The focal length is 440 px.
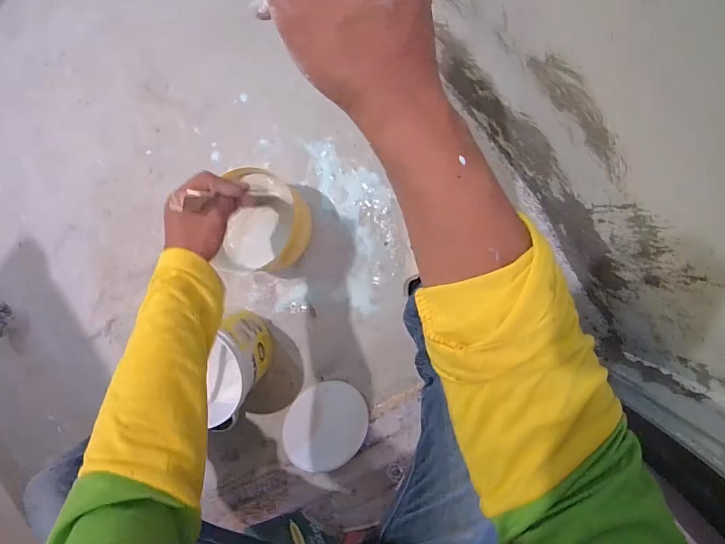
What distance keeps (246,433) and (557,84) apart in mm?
811

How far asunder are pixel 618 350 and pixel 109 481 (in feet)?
1.491

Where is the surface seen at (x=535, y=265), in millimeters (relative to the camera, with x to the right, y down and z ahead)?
(82, -4, 194)

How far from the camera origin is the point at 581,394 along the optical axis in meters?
0.203

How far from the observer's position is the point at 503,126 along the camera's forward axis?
346 millimetres

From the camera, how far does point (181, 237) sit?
0.407m

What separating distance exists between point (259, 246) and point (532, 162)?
471 mm

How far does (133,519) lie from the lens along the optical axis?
24.7 centimetres

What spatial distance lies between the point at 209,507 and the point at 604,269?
77.8 centimetres

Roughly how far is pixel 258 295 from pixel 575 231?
604 millimetres

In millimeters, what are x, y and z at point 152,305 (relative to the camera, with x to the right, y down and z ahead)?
(-197, 32, 377)

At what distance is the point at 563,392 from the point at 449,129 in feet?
0.454

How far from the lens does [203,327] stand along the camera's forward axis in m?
0.404

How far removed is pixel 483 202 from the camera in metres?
0.184

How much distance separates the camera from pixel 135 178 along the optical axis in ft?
2.680

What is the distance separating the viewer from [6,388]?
851mm

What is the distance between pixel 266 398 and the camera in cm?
82.4

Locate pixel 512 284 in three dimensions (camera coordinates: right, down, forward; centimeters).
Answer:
(6.9, 0.5, 19.1)
